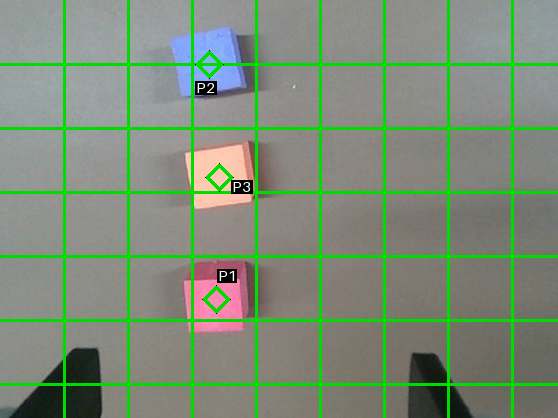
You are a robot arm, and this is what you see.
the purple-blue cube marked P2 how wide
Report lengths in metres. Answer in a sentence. The purple-blue cube marked P2 has a width of 0.064 m.
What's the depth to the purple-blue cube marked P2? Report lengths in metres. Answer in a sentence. Seen from the camera, the purple-blue cube marked P2 lies at a depth of 0.519 m.
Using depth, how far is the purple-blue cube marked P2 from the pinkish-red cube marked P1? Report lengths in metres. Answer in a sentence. The distance from the purple-blue cube marked P2 to the pinkish-red cube marked P1 is 0.245 m.
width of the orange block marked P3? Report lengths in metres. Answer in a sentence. The estimated width of the orange block marked P3 is 0.068 m.
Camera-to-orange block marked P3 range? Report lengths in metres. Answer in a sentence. In camera coordinates, the orange block marked P3 has a depth of 0.537 m.
